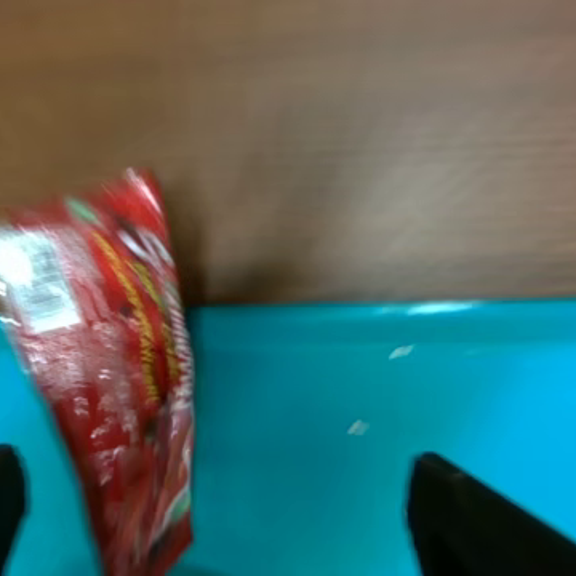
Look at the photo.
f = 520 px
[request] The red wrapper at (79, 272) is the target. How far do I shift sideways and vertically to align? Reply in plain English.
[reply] Needs 43 millimetres to the left and 5 millimetres up to point at the red wrapper.
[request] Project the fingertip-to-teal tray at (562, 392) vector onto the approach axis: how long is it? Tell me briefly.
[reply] The teal tray is 72 millimetres ahead.
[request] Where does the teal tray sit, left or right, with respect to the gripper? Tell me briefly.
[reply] Right, as far as I can tell.
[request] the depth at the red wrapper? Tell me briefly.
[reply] Maybe 164 millimetres.
